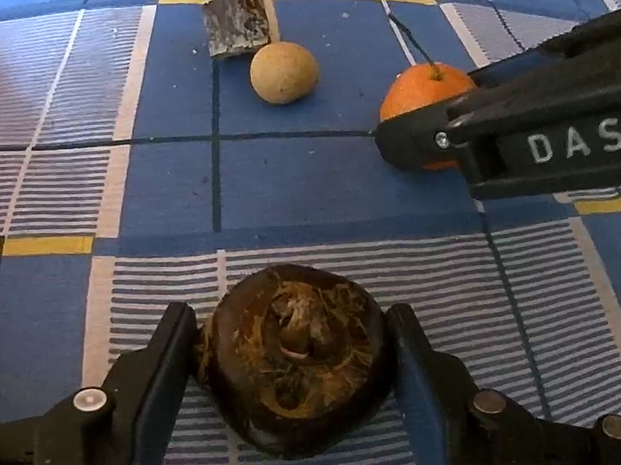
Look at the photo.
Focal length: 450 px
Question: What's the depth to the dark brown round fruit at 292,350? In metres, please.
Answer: Somewhere near 0.095 metres.

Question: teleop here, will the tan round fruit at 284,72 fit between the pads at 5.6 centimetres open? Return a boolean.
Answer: true

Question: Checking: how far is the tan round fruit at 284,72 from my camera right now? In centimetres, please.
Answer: Somewhere near 17.2 centimetres.

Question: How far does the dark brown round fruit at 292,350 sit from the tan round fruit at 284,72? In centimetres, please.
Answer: I get 11.3 centimetres.

